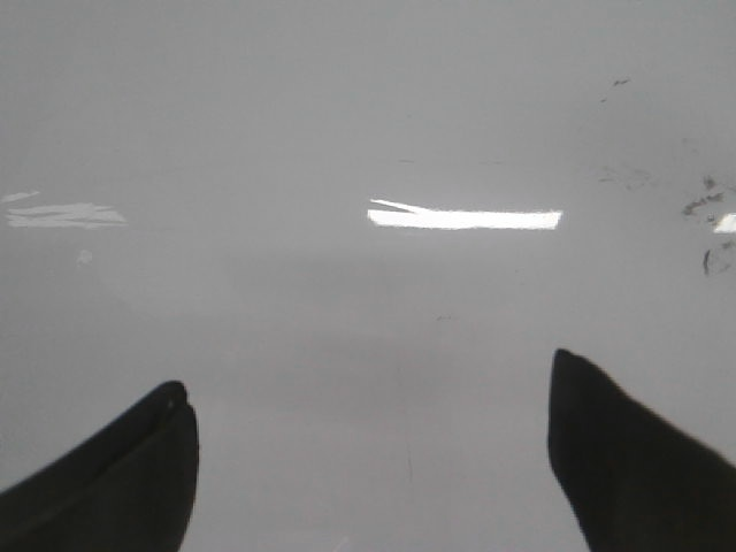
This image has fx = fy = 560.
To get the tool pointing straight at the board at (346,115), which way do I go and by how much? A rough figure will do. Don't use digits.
left two centimetres, then up three centimetres
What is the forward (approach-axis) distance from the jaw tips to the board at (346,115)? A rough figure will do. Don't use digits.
twenty-seven centimetres
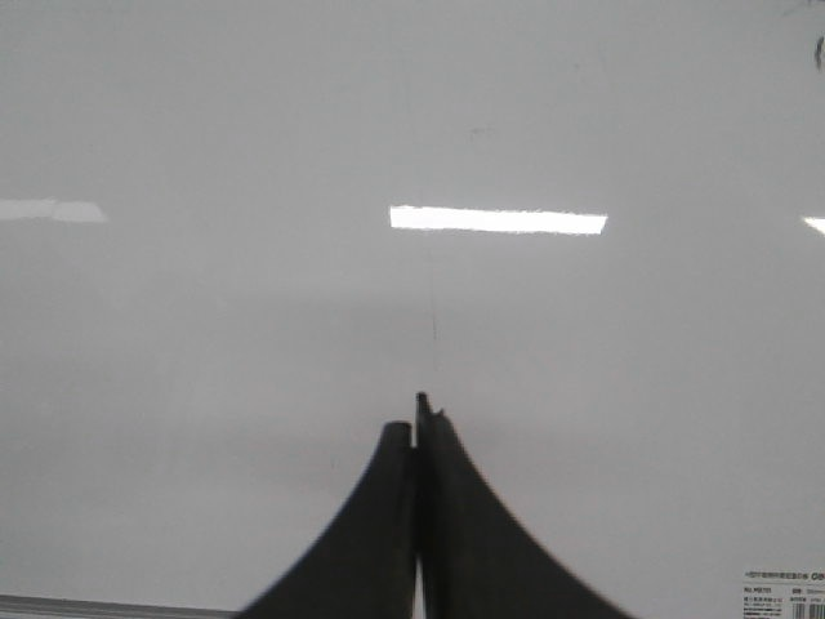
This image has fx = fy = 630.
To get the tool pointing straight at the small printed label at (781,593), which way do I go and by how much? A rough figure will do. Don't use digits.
right seventeen centimetres, then down sixteen centimetres
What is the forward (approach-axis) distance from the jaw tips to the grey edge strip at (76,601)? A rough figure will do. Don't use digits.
fifteen centimetres
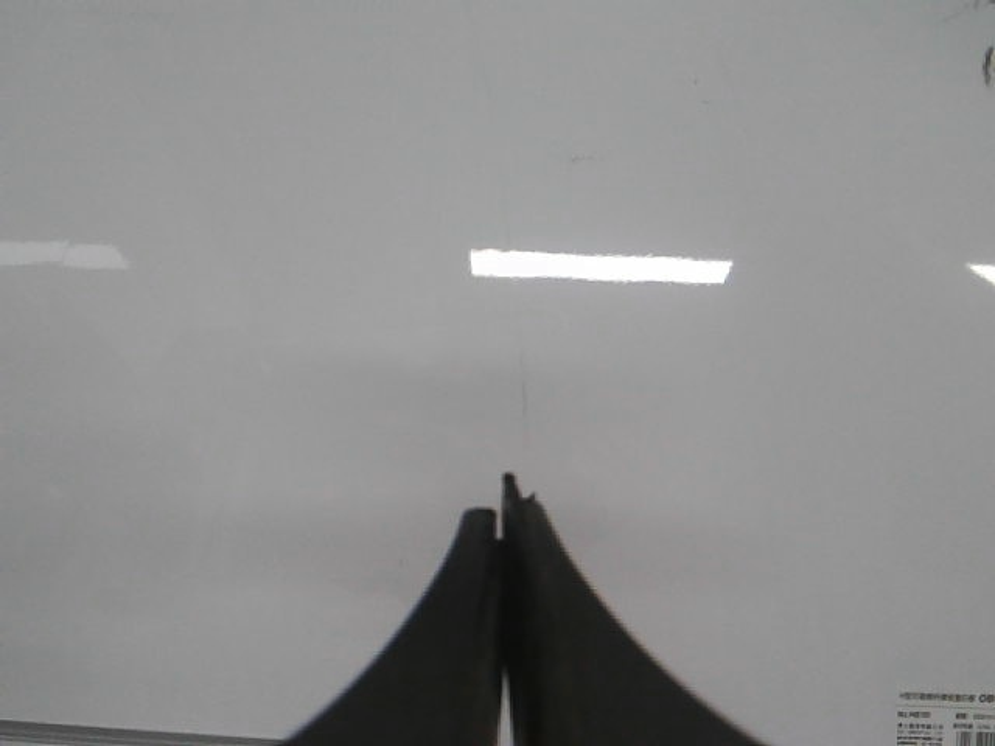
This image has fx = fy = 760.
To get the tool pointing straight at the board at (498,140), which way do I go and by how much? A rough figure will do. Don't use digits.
left zero centimetres, then up four centimetres
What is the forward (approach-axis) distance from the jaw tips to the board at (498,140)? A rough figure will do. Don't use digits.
twenty-two centimetres
